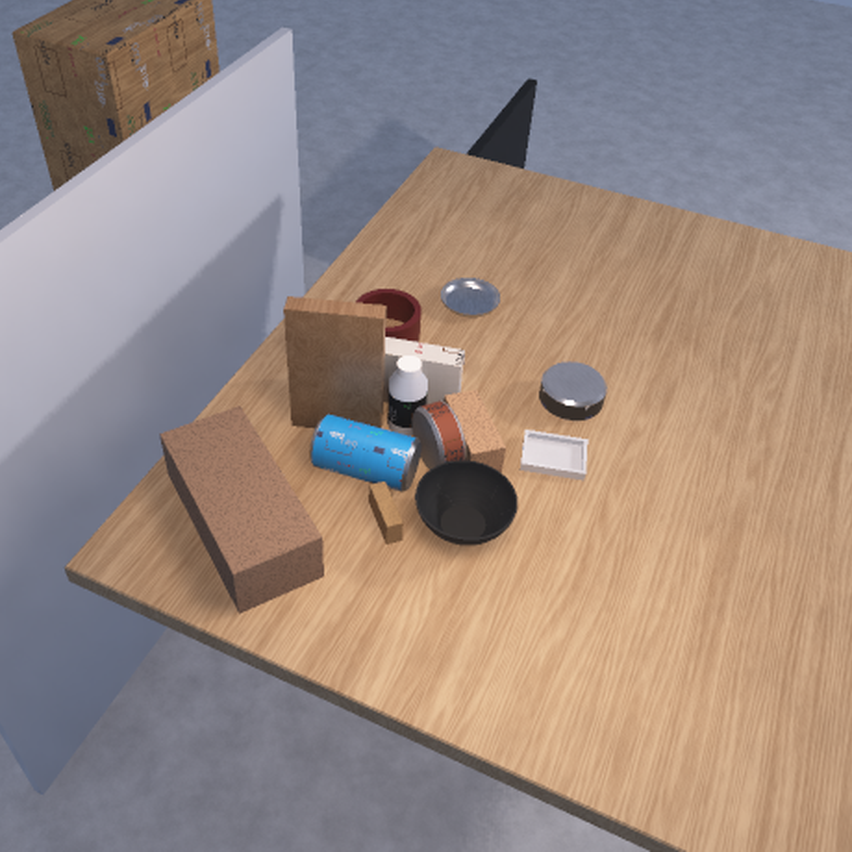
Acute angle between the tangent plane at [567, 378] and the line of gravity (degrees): 90
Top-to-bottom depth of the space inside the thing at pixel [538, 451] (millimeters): 8
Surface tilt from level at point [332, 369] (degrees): 90
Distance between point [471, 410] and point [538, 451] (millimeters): 99
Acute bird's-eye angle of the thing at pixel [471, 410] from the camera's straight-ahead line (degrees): 21
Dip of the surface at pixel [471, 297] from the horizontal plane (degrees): 1
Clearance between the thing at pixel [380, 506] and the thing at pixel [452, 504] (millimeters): 20
